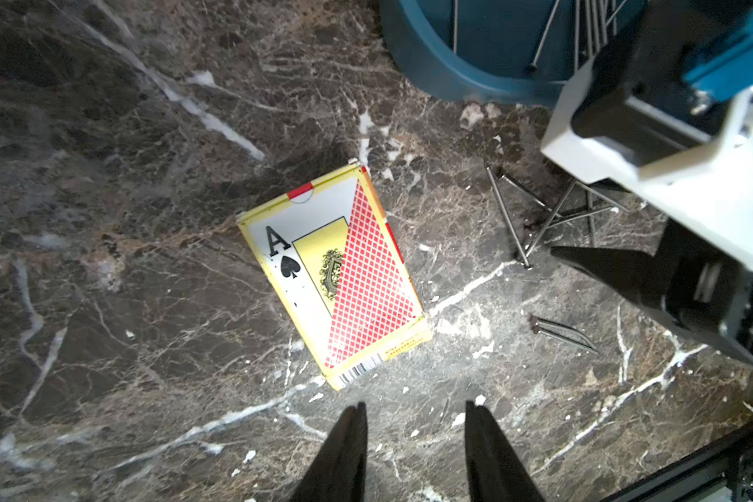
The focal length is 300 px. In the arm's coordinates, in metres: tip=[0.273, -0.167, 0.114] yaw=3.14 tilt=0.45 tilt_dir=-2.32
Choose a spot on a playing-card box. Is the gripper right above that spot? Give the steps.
Playing-card box: at (318, 234)
Spot straight below the gripper: (373, 321)
Gap right in the image ≈ -0.027 m
Gap up in the image ≈ 0.048 m
Image right, in the arm's axes = (cos(yaw), sin(yaw)) = (cos(3.14), sin(3.14)) = (-1.000, 0.002)
Image up, in the arm's axes = (-sin(yaw), cos(yaw)) = (-0.002, -1.000)
Move = gap right × image right + gap up × image up = -0.027 × (-1.000, 0.002) + 0.048 × (-0.002, -1.000) = (0.027, -0.048) m
New position = tip + move = (0.273, -0.167) + (0.027, -0.048) = (0.300, -0.215) m
Distance to move = √(0.027² + (-0.048)²) = 0.055 m
Lined up (within 0.02 m)? 0.055 ≥ 0.02, so no
